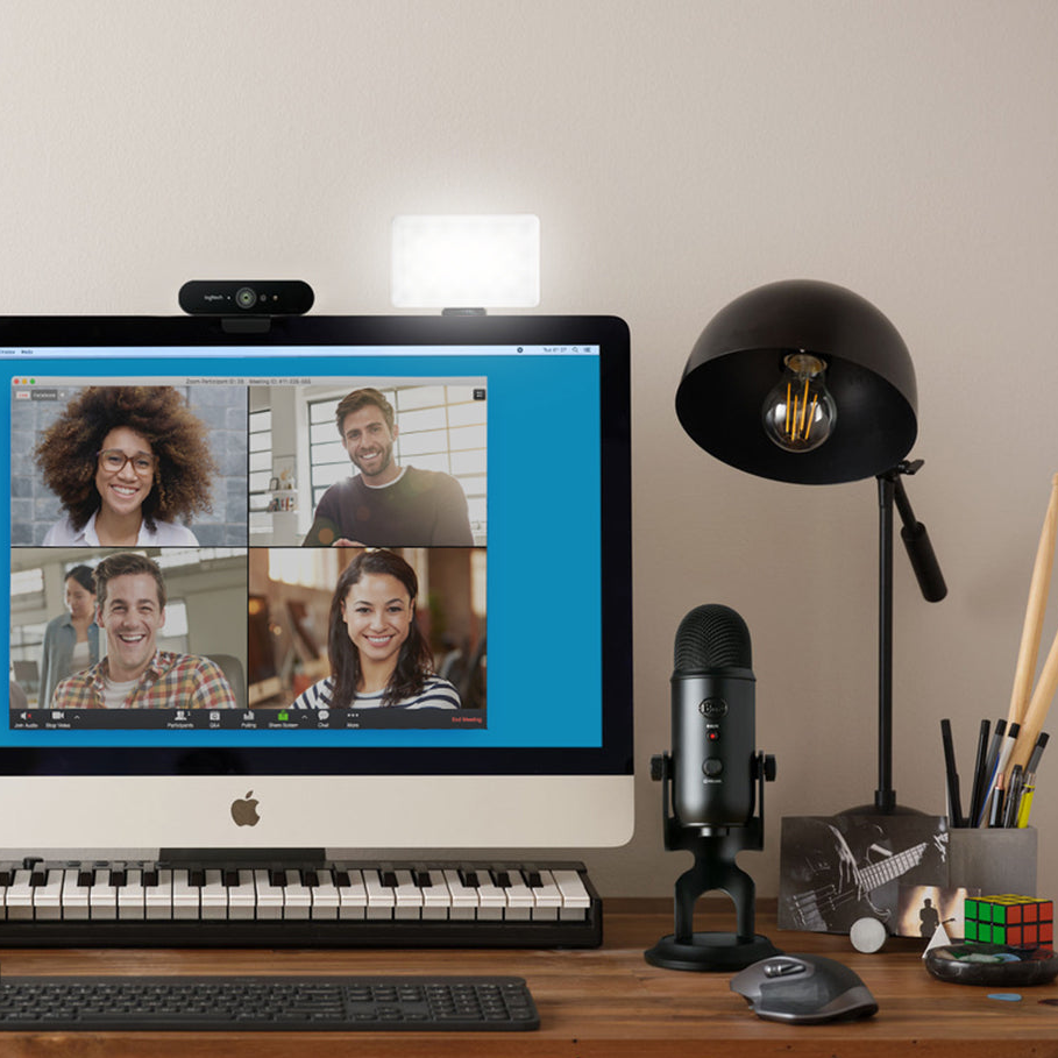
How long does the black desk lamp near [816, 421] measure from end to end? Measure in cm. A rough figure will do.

45

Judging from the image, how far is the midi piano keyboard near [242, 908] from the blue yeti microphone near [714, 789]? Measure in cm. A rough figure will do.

39

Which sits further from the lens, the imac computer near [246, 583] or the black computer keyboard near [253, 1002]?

imac computer

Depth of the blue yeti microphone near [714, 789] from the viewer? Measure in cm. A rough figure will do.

158

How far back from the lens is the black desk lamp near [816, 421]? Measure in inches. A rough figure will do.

64

